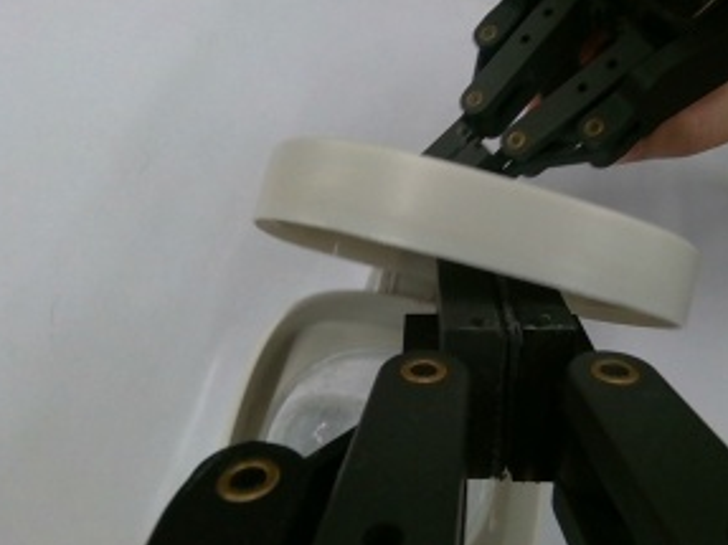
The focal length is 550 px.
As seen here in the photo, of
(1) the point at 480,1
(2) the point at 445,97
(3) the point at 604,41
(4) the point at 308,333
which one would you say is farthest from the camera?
(1) the point at 480,1

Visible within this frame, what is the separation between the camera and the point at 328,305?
5.63 inches

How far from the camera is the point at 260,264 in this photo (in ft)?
0.835

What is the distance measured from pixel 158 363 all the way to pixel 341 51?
7.77 inches

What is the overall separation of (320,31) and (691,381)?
277 millimetres

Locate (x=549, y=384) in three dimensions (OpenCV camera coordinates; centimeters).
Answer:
(2.8, 1.7, 8.1)

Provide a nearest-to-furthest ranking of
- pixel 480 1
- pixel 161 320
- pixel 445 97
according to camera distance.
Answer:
1. pixel 161 320
2. pixel 445 97
3. pixel 480 1

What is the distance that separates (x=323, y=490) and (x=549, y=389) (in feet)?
0.122

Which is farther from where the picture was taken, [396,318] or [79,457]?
[79,457]

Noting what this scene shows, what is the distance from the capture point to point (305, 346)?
146mm

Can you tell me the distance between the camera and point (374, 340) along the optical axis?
0.151 metres

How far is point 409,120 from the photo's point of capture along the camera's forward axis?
0.304 metres

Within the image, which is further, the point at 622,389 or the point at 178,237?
the point at 178,237

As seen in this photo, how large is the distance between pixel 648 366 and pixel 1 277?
0.247 metres

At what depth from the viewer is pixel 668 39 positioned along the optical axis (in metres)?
0.145

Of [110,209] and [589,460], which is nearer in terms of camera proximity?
[589,460]

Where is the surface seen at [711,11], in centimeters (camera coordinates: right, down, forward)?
(9.2, -7.0, 13.6)

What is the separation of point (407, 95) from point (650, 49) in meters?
0.180

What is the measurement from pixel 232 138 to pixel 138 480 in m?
0.161

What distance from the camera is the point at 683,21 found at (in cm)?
13.9

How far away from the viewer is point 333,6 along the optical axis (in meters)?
0.333

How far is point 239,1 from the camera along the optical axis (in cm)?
32.4

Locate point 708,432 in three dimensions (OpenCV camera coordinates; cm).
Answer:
(3.9, 1.8, 5.8)
